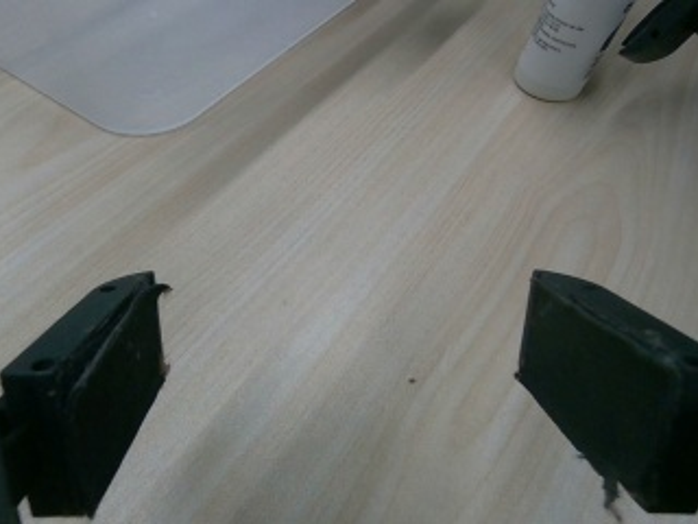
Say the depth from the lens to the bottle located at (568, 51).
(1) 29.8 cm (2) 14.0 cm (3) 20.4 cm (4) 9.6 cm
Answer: 3
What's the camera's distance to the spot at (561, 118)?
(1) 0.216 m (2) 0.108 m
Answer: 1
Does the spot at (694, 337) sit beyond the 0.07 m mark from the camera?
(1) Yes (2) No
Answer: 1
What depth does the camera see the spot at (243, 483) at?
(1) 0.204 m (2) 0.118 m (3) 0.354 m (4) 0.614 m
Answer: 2
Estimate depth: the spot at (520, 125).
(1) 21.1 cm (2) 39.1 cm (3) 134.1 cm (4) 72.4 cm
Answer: 1
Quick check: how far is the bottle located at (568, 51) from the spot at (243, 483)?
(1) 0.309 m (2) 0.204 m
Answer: 2
